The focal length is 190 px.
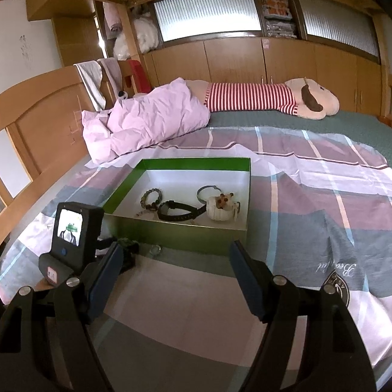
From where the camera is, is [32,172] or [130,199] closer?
[130,199]

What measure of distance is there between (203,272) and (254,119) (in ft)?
2.54

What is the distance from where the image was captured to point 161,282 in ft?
0.89

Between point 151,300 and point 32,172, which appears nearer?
point 151,300

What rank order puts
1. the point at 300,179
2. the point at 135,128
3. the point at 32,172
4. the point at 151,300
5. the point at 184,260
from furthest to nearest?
1. the point at 135,128
2. the point at 32,172
3. the point at 300,179
4. the point at 184,260
5. the point at 151,300

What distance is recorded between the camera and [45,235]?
1.249 feet

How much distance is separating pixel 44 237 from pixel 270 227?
1.833ft

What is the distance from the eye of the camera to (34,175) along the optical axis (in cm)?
46.9

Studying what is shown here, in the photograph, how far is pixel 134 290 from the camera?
0.863 ft

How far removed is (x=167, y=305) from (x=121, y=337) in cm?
8.9

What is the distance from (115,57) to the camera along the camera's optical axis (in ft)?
3.32

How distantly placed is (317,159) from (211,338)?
542 millimetres

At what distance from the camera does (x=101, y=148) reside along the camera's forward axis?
0.62 m

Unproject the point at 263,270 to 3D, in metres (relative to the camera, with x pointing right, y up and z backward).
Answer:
(0.036, -0.039, -0.089)

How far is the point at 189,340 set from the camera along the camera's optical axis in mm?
194

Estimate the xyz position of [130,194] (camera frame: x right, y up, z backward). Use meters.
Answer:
(-0.154, 0.003, -0.421)

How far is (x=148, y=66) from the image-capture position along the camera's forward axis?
1.07 meters
